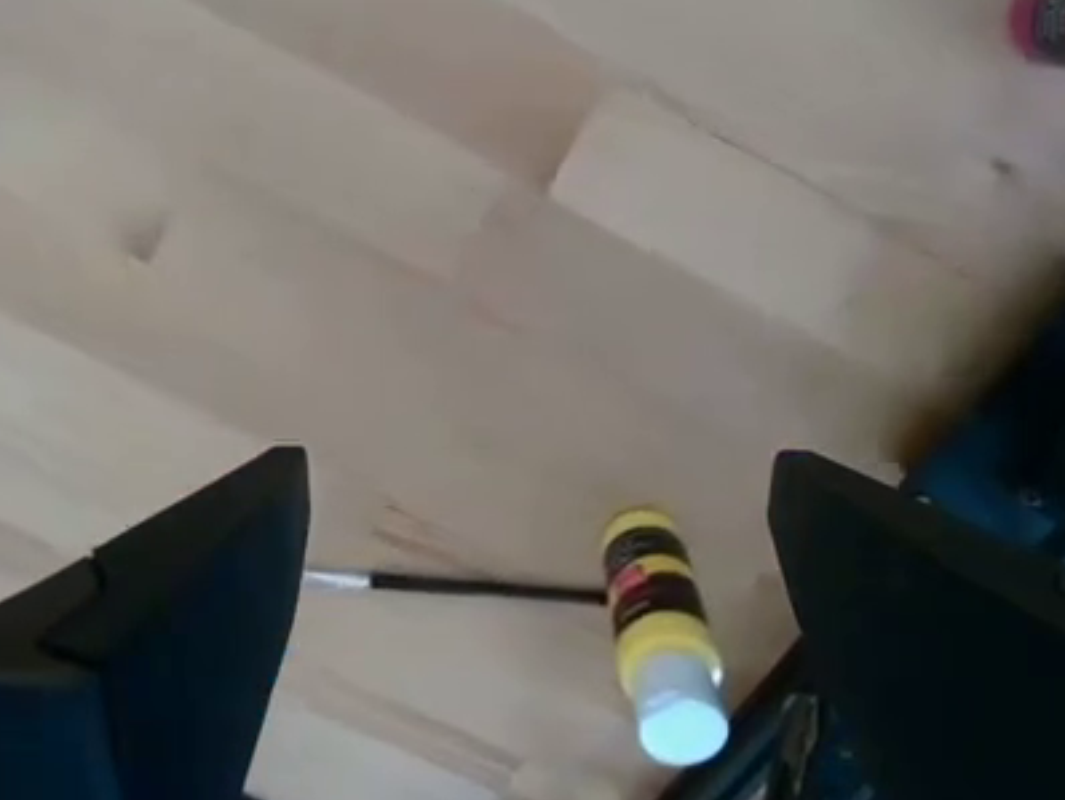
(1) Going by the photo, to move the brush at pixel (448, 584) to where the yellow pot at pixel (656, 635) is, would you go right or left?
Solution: Right.
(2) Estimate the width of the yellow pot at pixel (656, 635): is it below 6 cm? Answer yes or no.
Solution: Yes.
